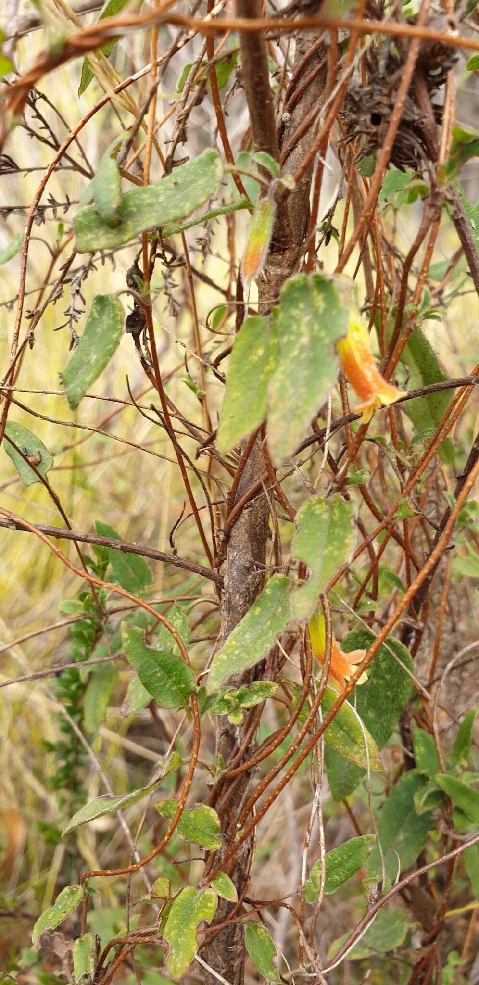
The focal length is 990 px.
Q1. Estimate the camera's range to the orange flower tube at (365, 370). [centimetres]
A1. 25.0

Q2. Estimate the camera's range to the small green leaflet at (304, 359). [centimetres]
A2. 22.3

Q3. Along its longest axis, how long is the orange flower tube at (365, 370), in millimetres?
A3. 26

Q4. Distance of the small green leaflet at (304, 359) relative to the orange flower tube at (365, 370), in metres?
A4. 0.032

